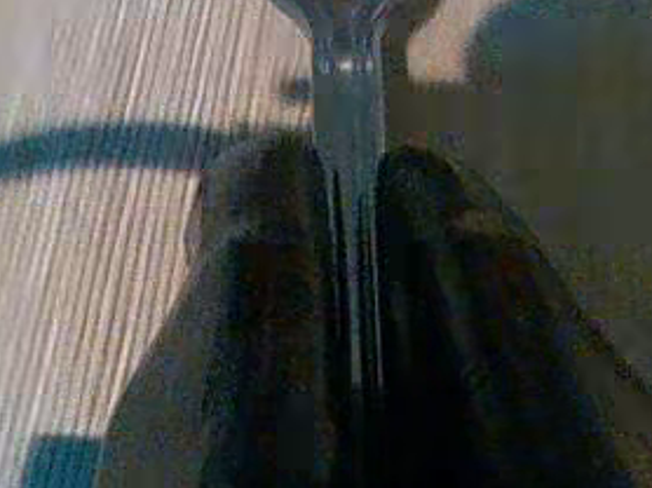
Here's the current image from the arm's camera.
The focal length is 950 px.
Weighing the spot at (x=446, y=315) against the spot at (x=202, y=113) for camera distance, the nearer is the spot at (x=446, y=315).
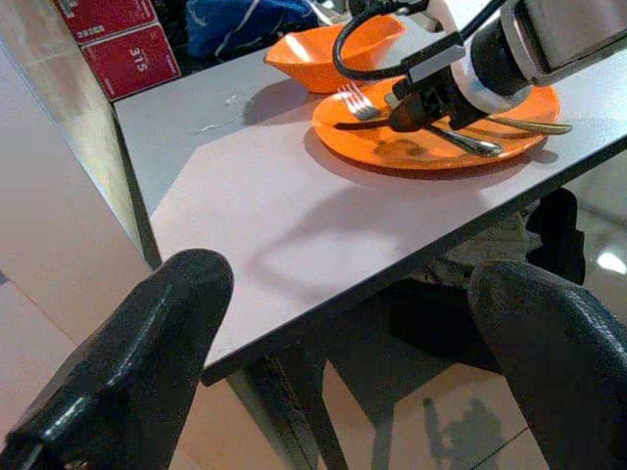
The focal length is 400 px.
Weighing the spot at (x=100, y=117) against the spot at (x=584, y=22) for camera distance, the nearer is the spot at (x=584, y=22).
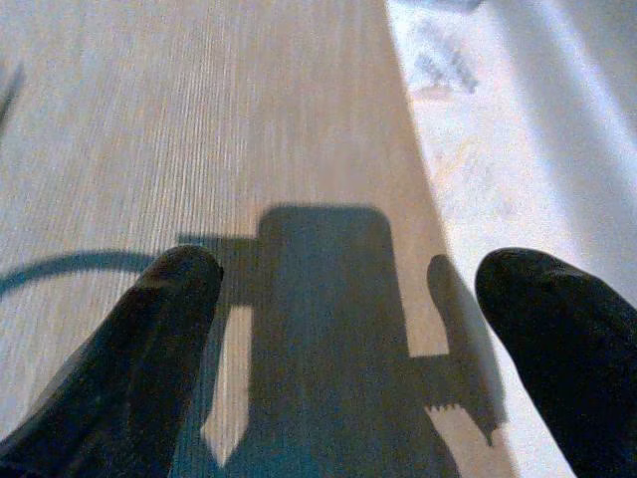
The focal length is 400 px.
Weighing the spot at (x=526, y=367) against the spot at (x=73, y=253) for camera distance, the nearer is the spot at (x=526, y=367).
